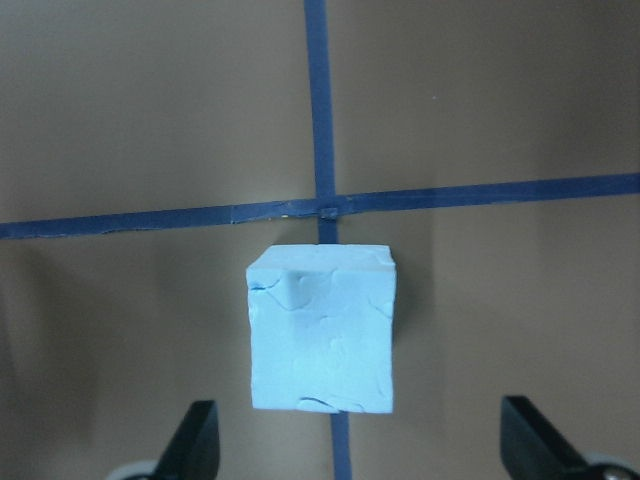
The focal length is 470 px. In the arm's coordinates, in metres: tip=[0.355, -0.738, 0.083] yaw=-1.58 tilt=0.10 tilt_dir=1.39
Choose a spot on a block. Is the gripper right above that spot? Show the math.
Block: pixel (321, 299)
Where the gripper would land: (358, 377)
Gap right in the image ≈ -0.013 m
Gap up in the image ≈ 0.033 m
Image right, in the arm's axes = (cos(yaw), sin(yaw)) = (cos(-1.58), sin(-1.58)) = (-0.009, -1.000)
Image up, in the arm's axes = (-sin(yaw), cos(yaw)) = (1.000, -0.009)
Move = gap right × image right + gap up × image up = -0.013 × (-0.009, -1.000) + 0.033 × (1.000, -0.009) = (0.033, 0.013) m
Target = tip + move = (0.355, -0.738) + (0.033, 0.013) = (0.388, -0.725) m
Length of the move = √(0.033² + 0.013²) = 0.035 m
Lined up (within 0.02 m)? 0.035 ≥ 0.02, so no
